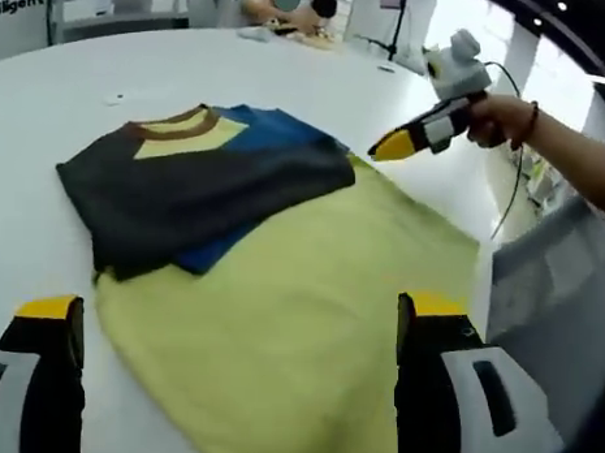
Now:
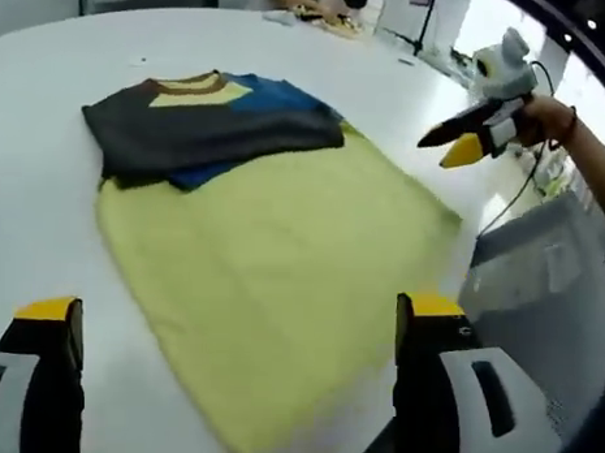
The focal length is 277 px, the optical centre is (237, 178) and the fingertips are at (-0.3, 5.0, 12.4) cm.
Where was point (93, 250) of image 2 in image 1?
[104, 363]
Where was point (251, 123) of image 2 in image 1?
[254, 171]
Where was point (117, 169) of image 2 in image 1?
[111, 255]
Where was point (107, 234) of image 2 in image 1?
[118, 346]
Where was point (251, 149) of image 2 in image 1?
[259, 207]
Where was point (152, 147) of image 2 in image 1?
[148, 219]
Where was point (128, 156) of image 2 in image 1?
[121, 235]
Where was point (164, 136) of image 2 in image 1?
[158, 200]
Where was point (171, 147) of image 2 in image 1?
[169, 217]
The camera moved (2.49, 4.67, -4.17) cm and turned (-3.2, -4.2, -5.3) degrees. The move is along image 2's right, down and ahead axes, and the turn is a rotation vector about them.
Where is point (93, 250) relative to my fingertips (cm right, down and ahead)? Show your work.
In image 1: (104, 363)
Lens distortion: too large to triangulate
Estimated depth ≈ 18.6 cm
Right of the camera ≈ -11.1 cm
Down from the camera ≈ 5.5 cm
Offset = (right, down, depth) - fingertips = (-11.1, 5.5, 18.6) - (-0.3, 5.0, 12.4) = (-10.8, 0.5, 6.2) cm
Between the fingers? no
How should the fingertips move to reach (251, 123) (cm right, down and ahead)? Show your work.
In image 1: (254, 171)
Lens distortion: small
Without the rotation = (254, 171) rotated by (3.2, 4.2, 5.3) degrees = (276, 158)
Parallax in y = 158 - 123 = 35 px
Pixels from centre = 158 - 178 = -20 px
Depth = (focal length · move down - pixels from centre · move ahead) / parallax = (277 · 4.67 - (-20) · (-4.17)) / 35 = (1293.59 - 83.4) / 35 = 1210.19 / 35 = 34.6 cm
Right of the camera ≈ 1.8 cm
Down from the camera ≈ -7.1 cm
Offset = (right, down, depth) - fingertips = (1.8, -7.1, 34.6) - (-0.3, 5.0, 12.4) = (2.1, -12.1, 22.2) cm
Between the fingers? no
